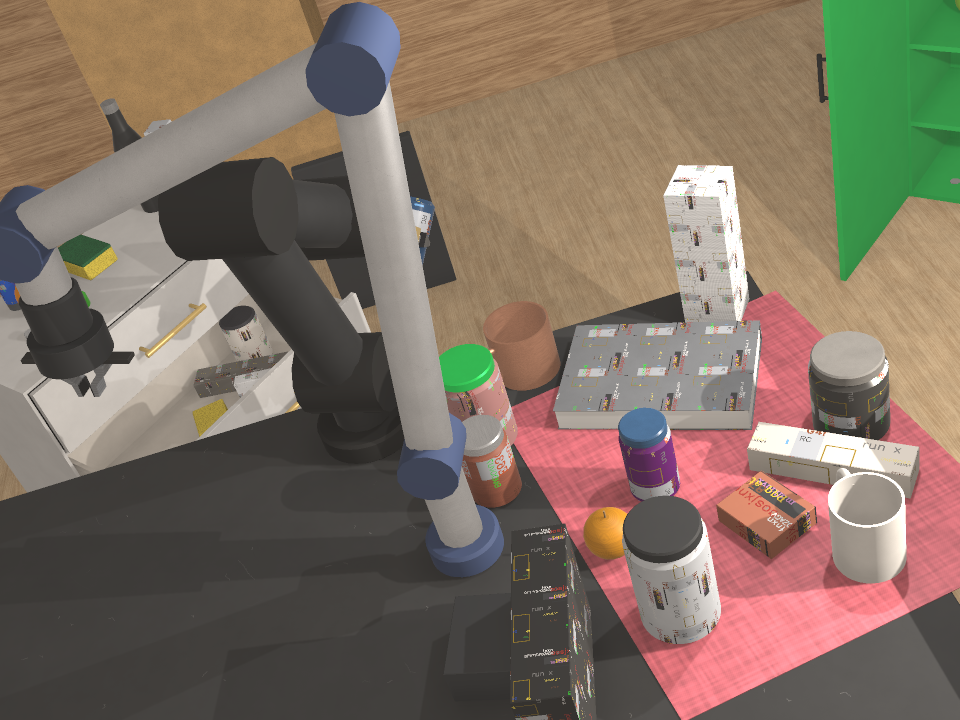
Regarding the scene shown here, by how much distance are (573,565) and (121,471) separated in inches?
30.40

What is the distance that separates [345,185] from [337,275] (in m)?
1.688

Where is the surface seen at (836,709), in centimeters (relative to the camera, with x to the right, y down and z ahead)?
(35.0, 34.4, 118.8)

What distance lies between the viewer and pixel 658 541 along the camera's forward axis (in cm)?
120.5

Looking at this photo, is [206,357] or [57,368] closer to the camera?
[57,368]

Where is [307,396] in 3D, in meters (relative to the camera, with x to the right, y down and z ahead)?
(-0.225, 0.048, 1.576)

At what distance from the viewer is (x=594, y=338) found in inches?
64.83

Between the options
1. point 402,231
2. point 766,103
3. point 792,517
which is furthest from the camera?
point 766,103

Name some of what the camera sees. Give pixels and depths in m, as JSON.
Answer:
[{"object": "jar", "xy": [671, 569], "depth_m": 1.201}]

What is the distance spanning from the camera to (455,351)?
1534 millimetres

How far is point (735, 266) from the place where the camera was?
1600 millimetres

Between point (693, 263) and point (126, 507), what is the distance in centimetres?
84.2

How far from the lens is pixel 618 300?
3.036m

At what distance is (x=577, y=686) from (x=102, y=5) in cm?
240.4

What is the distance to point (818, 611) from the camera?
127.6 cm

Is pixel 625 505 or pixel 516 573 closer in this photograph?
pixel 516 573

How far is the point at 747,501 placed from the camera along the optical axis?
54.08 inches

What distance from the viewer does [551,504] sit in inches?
58.36
